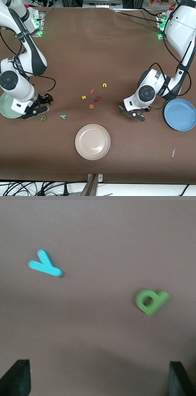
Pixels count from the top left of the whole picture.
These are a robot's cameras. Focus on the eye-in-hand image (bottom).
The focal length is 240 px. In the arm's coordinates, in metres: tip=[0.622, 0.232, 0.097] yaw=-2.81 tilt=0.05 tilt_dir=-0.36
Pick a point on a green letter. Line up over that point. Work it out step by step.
Green letter: at (151, 301)
Going straight down, the gripper lands at: (110, 326)
Error right in the picture: about 0.046 m
Error up in the picture: about 0.029 m
Picture right, in the arm's axes = (cos(yaw), sin(yaw)) = (cos(-2.81), sin(-2.81)) = (-0.946, -0.326)
Picture up, in the arm's axes = (-sin(yaw), cos(yaw)) = (0.326, -0.946)
Move = error right * picture right + error up * picture up = 0.046 * (-0.946, -0.326) + 0.029 * (0.326, -0.946) = (-0.034, -0.042) m
Goal = tip + move = (0.622, 0.232) + (-0.034, -0.042) = (0.588, 0.190) m
Length of the move = sqrt((-0.034)^2 + (-0.042)^2) = 0.054 m
Lined up before the move (within 0.02 m)? 0.054 >= 0.02, so no
